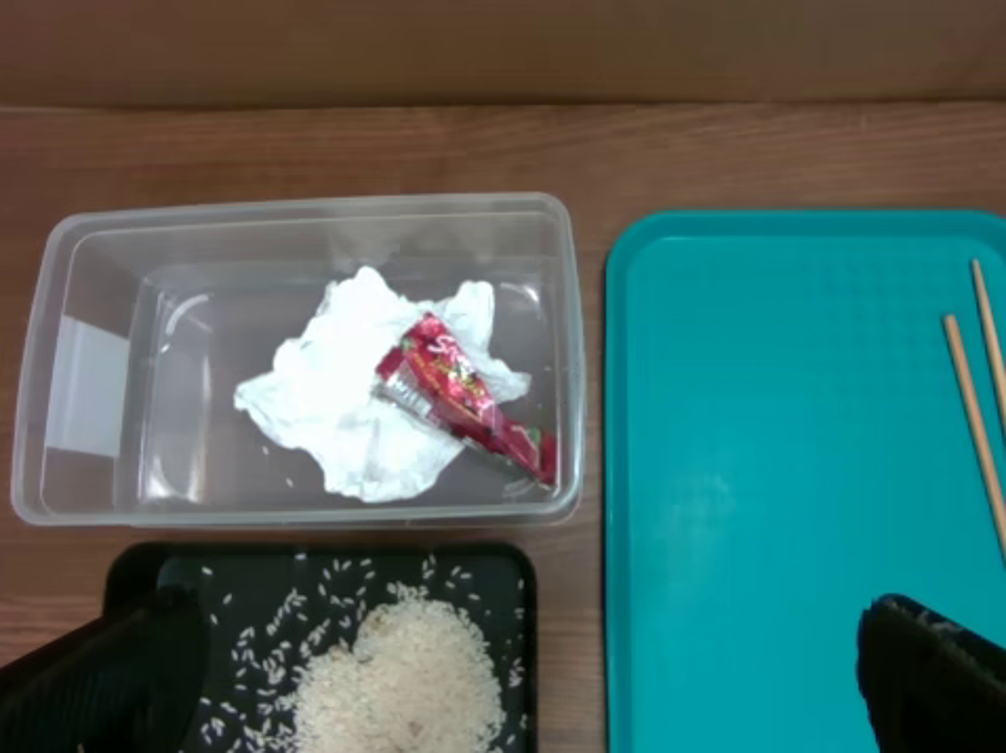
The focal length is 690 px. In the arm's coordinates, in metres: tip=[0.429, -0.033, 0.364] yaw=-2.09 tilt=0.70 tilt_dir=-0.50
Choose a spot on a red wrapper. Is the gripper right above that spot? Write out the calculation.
Red wrapper: pixel (434, 385)
Going straight down, the gripper lands at: (543, 564)
Error right in the image ≈ -0.069 m
Error up in the image ≈ 0.108 m
Image right, in the arm's axes = (cos(yaw), sin(yaw)) = (cos(-2.09), sin(-2.09)) = (-0.496, -0.868)
Image up, in the arm's axes = (-sin(yaw), cos(yaw)) = (0.868, -0.496)
Move = error right · image right + error up · image up = -0.069 · (-0.496, -0.868) + 0.108 · (0.868, -0.496) = (0.128, 0.006) m
New position = tip + move = (0.429, -0.033) + (0.128, 0.006) = (0.557, -0.027) m
Distance to move = √(0.128² + 0.006²) = 0.128 m
Lined up (within 0.02 m)? 0.128 ≥ 0.02, so no
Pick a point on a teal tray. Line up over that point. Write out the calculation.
Teal tray: pixel (798, 501)
Going straight down, the gripper lands at: (543, 564)
Error right in the image ≈ 0.170 m
Error up in the image ≈ 0.042 m
Image right, in the arm's axes = (cos(yaw), sin(yaw)) = (cos(-2.09), sin(-2.09)) = (-0.496, -0.868)
Image up, in the arm's axes = (-sin(yaw), cos(yaw)) = (0.868, -0.496)
Move = error right · image right + error up · image up = 0.170 · (-0.496, -0.868) + 0.042 · (0.868, -0.496) = (-0.048, -0.168) m
New position = tip + move = (0.429, -0.033) + (-0.048, -0.168) = (0.381, -0.201) m
Distance to move = √((-0.048)² + (-0.168)²) = 0.175 m
Lined up to begin with (within 0.02 m)? 0.175 ≥ 0.02, so no
